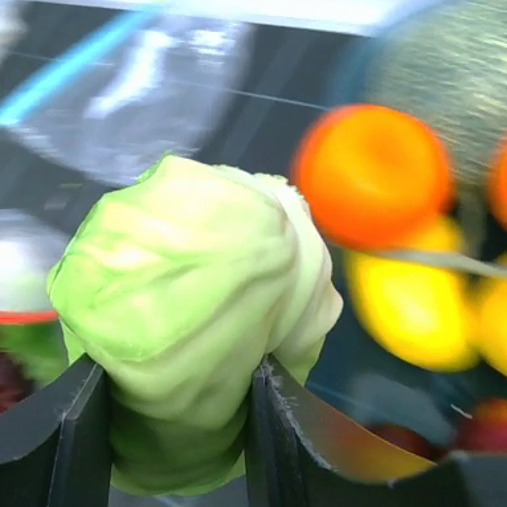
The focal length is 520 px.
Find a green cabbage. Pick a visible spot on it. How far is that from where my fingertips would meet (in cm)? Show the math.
Where the fingertips would meet: at (180, 358), depth: about 14.9 cm
Green cabbage: at (195, 273), depth: about 11.0 cm
Ahead = object depth - fingertip depth = 11.0 - 14.9 = -3.9 cm
Right of the fingertips: about 0.4 cm
Down from the fingertips: about -2.3 cm
Total distance = sqrt(ahead^2 + right^2 + down^2) = sqrt((-3.9)^2 + 0.4^2 + (-2.3)^2) = 4.5 cm
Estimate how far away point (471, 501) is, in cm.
3.5
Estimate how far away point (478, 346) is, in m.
0.277
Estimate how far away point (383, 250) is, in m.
0.284
